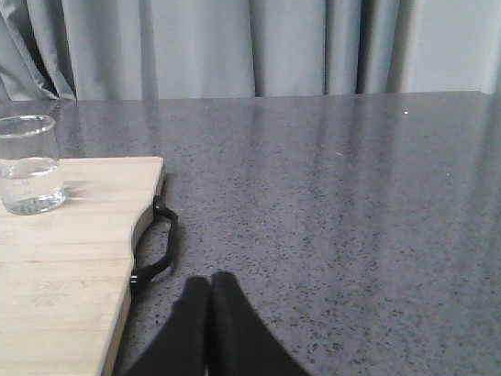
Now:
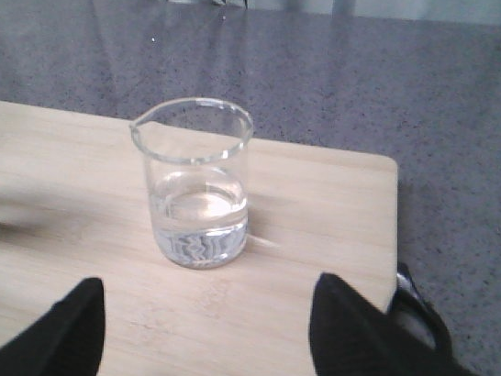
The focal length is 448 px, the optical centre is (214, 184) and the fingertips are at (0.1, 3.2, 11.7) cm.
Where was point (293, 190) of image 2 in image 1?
[98, 176]
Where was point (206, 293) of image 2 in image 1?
[37, 222]
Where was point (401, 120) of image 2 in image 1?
[178, 147]
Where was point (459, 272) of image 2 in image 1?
[196, 203]
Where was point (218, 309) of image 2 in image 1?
[45, 225]
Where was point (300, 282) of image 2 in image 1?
[96, 209]
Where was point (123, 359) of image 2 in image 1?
out of view
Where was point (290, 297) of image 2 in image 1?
[89, 215]
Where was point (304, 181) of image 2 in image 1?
[106, 172]
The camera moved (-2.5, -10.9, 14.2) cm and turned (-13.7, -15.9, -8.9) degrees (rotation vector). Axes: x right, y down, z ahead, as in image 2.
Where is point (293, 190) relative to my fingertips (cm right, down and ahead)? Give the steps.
In image 1: (98, 176)
Lens distortion: small
With the camera's turn undone = (98, 176) rotated by (13.7, 15.9, 8.9) degrees = (234, 60)
Disparity in y = 60 - 190 = -130 px
Pixels from centre = 60 - 184 = -124 px
Depth = (focal length * move down - pixels from centre * move ahead) / disparity = (448 * (-10.9) - (-124) * 14.2) / (-130) = (-4883.2 - (-1760.8)) / (-130) = -3122.4 / (-130) = 24.0 cm
Right of the camera = (x - centre x) * depth / focal length = (293 - 214) * 24.0 / 448 = 4.2 cm
Down from the camera = (y - centre y) * depth / focal length = (190 - 184) * 24.0 / 448 = 0.3 cm
Offset = (right, down, depth) - fingertips = (4.2, 0.3, 24.0) - (0.1, 3.2, 11.7) = (4.1, -2.9, 12.3) cm
Between the fingers? no
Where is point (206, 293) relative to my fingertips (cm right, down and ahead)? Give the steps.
In image 1: (37, 222)
Lens distortion: small
With the camera's turn undone = (37, 222) rotated by (13.7, 15.9, 8.9) degrees = (173, 98)
Disparity in y = 98 - 293 = -195 px
Pixels from centre = 98 - 184 = -86 px
Depth = (focal length * move down - pixels from centre * move ahead) / disparity = (448 * (-10.9) - (-86) * 14.2) / (-195) = (-4883.2 - (-1221.2)) / (-195) = -3662 / (-195) = 18.8 cm
Right of the camera = (x - centre x) * depth / focal length = (206 - 214) * 18.8 / 448 = -0.3 cm
Down from the camera = (y - centre y) * depth / focal length = (293 - 184) * 18.8 / 448 = 4.6 cm
Offset = (right, down, depth) - fingertips = (-0.3, 4.6, 18.8) - (0.1, 3.2, 11.7) = (-0.4, 1.4, 7.1) cm
Between the fingers? no
